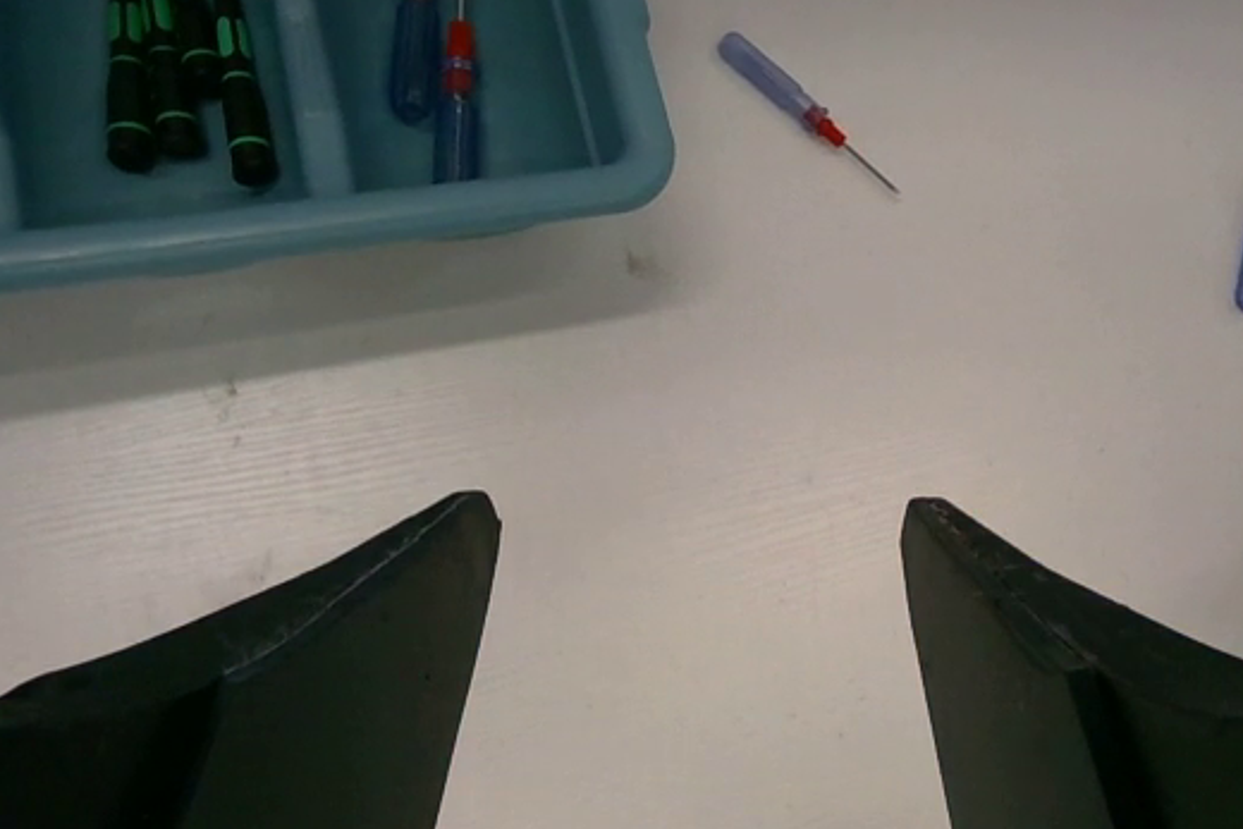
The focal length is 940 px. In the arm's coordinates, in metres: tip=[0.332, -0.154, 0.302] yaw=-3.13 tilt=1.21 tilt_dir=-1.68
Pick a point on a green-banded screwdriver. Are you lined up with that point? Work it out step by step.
Green-banded screwdriver: at (130, 118)
Going straight down, the gripper lands at: (533, 633)
Error right in the picture ≈ -0.186 m
Error up in the picture ≈ 0.206 m
Picture right, in the arm's axes = (cos(yaw), sin(yaw)) = (cos(-3.13), sin(-3.13)) = (-1.000, -0.012)
Picture up, in the arm's axes = (-sin(yaw), cos(yaw)) = (0.012, -1.000)
Move = error right × picture right + error up × picture up = -0.186 × (-1.000, -0.012) + 0.206 × (0.012, -1.000) = (0.188, -0.204) m
New position = tip + move = (0.332, -0.154) + (0.188, -0.204) = (0.520, -0.358) m
Length of the move = √(0.188² + (-0.204)²) = 0.277 m
Lined up (within 0.02 m)? 0.277 ≥ 0.02, so no
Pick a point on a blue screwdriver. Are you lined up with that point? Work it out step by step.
Blue screwdriver: at (417, 29)
Going straight down, the gripper lands at: (533, 633)
Error right in the picture ≈ -0.076 m
Error up in the picture ≈ 0.274 m
Picture right, in the arm's axes = (cos(yaw), sin(yaw)) = (cos(-3.13), sin(-3.13)) = (-1.000, -0.012)
Picture up, in the arm's axes = (-sin(yaw), cos(yaw)) = (0.012, -1.000)
Move = error right × picture right + error up × picture up = -0.076 × (-1.000, -0.012) + 0.274 × (0.012, -1.000) = (0.079, -0.273) m
New position = tip + move = (0.332, -0.154) + (0.079, -0.273) = (0.411, -0.427) m
Length of the move = √(0.079² + (-0.273)²) = 0.284 m
Lined up (within 0.02 m)? 0.284 ≥ 0.02, so no
